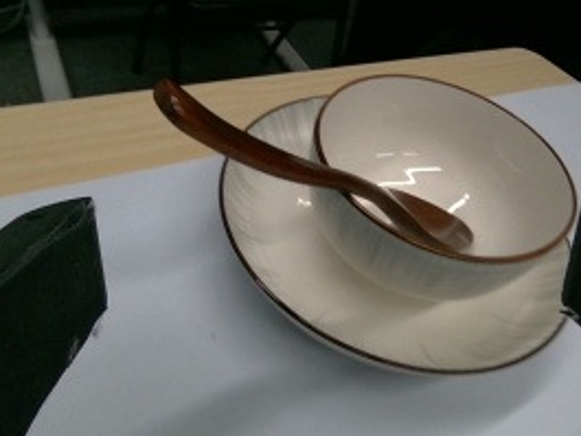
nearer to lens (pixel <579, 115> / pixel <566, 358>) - pixel <566, 358>
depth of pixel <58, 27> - 60 inches
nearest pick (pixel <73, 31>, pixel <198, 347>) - pixel <198, 347>
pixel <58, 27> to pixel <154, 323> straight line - 63 inches
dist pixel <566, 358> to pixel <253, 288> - 6 inches
